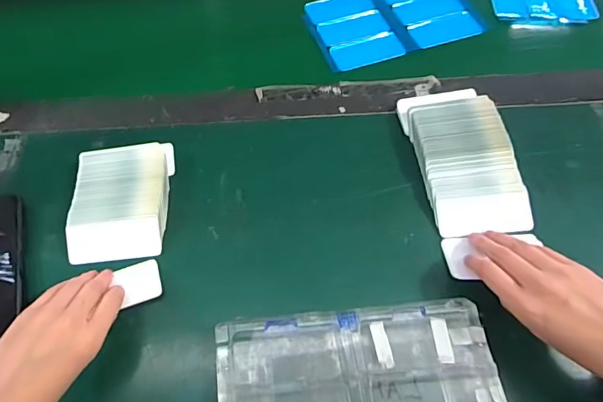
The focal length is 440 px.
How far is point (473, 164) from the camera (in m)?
0.41
